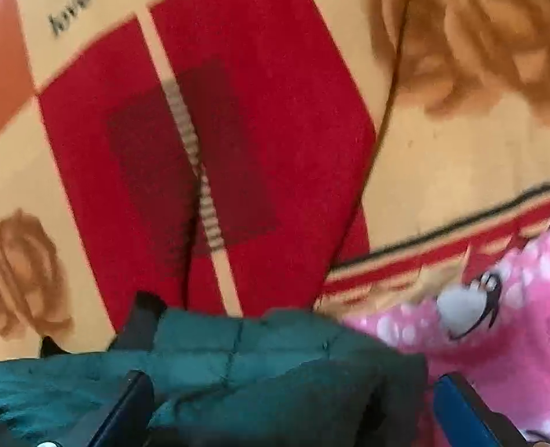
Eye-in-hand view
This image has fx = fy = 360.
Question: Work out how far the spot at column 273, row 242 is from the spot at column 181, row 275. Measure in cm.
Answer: about 7.8 cm

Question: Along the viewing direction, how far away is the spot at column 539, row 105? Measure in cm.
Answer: about 20.2 cm

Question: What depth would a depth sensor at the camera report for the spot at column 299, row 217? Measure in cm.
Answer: about 24.8 cm

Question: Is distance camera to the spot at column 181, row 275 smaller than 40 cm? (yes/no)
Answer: yes

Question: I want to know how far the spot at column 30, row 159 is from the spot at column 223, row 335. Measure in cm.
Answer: about 25.9 cm

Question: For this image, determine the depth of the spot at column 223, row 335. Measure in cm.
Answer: about 22.7 cm

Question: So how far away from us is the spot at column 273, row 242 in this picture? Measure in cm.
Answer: about 25.4 cm

